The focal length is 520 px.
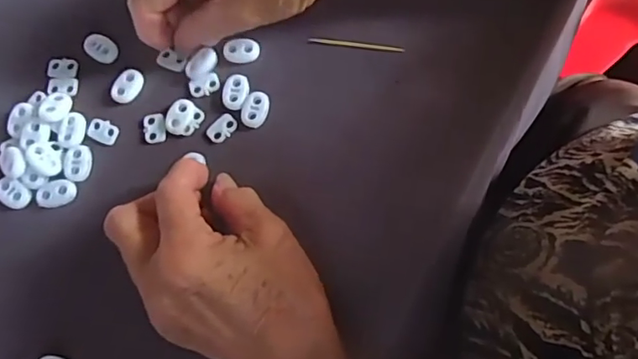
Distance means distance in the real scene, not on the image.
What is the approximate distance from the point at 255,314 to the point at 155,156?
134 mm

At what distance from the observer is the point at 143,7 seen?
0.972 feet

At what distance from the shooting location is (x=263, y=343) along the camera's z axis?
0.798ft

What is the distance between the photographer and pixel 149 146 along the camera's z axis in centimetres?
33.1

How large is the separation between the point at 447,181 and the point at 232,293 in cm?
14.6

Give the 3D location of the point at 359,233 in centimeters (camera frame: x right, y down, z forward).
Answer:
(2.5, 3.2, 30.9)

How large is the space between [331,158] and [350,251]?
0.188 feet

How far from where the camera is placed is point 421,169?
31.4cm

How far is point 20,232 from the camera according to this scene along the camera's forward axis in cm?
32.6

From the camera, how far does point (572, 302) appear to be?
0.262 metres

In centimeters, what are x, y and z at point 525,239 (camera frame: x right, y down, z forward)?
(12.4, 3.6, 30.3)

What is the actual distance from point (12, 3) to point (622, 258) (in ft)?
1.328

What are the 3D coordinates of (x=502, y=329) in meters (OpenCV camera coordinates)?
(0.109, 0.089, 0.302)

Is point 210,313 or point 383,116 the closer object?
point 210,313

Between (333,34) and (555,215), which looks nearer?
(555,215)

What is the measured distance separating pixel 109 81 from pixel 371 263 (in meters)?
0.202

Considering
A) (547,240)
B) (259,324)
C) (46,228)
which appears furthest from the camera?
(46,228)

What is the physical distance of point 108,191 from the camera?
12.82 inches

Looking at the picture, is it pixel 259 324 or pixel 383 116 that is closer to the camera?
pixel 259 324

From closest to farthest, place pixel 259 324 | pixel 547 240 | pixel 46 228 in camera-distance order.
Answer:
1. pixel 259 324
2. pixel 547 240
3. pixel 46 228

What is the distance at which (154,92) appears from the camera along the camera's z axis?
339mm

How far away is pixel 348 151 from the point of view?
0.318 m

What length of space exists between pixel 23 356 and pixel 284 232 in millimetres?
168
